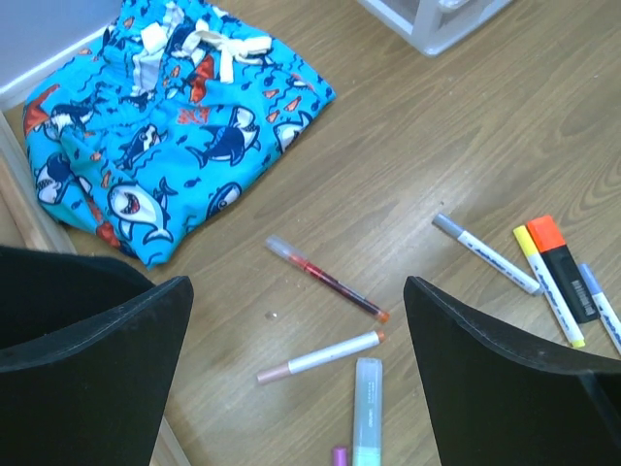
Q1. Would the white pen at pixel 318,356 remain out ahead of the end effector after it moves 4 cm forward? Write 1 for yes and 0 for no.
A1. 1

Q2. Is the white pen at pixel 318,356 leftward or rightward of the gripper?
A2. Hmm, right.

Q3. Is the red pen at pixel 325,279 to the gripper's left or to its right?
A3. The red pen at pixel 325,279? right.

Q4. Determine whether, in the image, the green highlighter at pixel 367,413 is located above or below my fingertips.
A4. In the image, the green highlighter at pixel 367,413 is below the fingertips.

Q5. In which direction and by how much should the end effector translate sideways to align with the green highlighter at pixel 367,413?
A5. Something like 5.3 cm to the right.

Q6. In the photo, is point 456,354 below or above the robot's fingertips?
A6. Point 456,354 appears below the robot's fingertips in the photo.

